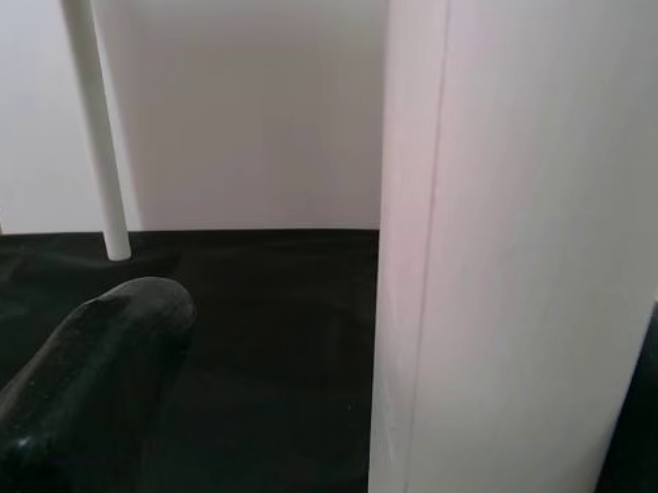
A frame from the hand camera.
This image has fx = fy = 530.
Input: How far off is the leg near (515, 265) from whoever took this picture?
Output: Its depth is about 58 mm.
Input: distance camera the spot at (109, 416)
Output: Its depth is about 63 mm.
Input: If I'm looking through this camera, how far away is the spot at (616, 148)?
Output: The camera is 54 mm from the spot at (616, 148).
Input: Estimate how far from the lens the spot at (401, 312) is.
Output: That's 68 mm.
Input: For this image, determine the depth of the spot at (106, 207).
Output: 529 mm, roughly.
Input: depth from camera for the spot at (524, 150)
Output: 55 mm or so.
